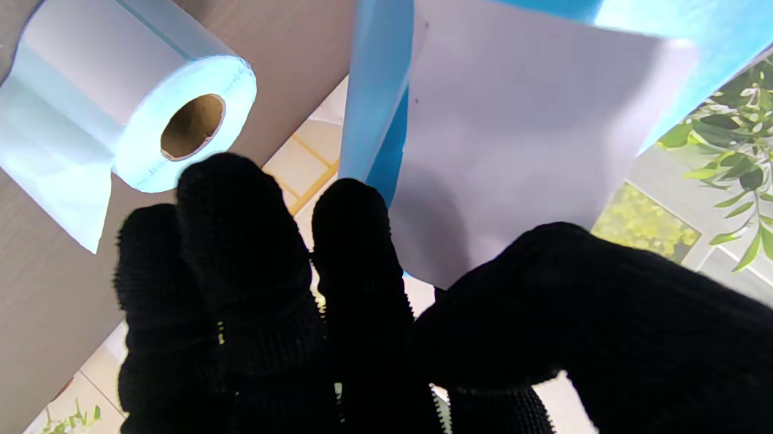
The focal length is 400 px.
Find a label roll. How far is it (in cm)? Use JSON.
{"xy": [120, 115], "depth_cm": 16.3}
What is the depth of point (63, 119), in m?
0.17
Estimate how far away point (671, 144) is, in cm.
41.9
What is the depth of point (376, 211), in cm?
10.0
